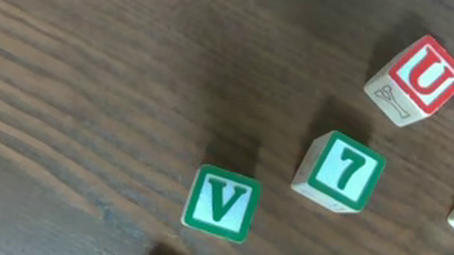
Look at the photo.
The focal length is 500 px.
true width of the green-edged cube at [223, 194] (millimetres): 31
